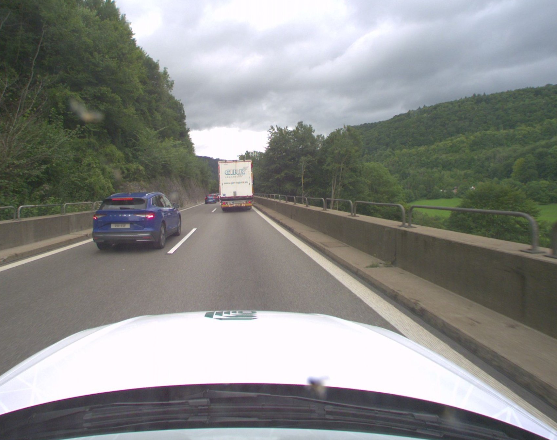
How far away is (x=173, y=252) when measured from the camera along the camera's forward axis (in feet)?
25.8

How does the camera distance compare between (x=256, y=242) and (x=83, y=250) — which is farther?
(x=256, y=242)

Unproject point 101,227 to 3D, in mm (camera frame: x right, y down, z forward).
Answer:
(-3992, 186, 6609)

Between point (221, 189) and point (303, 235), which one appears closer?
point (303, 235)

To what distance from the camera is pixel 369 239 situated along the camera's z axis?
7253 mm

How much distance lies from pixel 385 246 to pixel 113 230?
226 inches

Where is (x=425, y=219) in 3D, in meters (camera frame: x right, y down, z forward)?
(35.55, -0.51, 87.02)

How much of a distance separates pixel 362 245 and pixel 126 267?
208 inches

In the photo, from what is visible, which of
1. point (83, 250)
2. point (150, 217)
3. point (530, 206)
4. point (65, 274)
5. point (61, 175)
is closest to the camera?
point (65, 274)

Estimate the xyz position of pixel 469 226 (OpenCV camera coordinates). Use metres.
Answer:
(38.90, 1.01, 74.48)

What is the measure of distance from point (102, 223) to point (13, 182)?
9.39 metres

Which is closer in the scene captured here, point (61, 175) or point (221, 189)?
point (61, 175)

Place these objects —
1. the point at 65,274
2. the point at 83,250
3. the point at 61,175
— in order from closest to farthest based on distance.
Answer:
the point at 65,274 < the point at 83,250 < the point at 61,175

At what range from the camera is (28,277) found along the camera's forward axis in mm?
5404

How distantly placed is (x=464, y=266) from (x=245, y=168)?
19.5 meters

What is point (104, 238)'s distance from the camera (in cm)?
667

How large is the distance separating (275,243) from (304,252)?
160 centimetres

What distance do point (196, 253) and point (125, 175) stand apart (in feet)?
58.6

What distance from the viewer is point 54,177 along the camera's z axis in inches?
614

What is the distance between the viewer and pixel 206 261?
6937 millimetres

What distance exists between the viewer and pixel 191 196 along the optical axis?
5018cm

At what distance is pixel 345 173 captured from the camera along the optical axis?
239 ft

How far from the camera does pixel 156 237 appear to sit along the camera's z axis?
7.97m
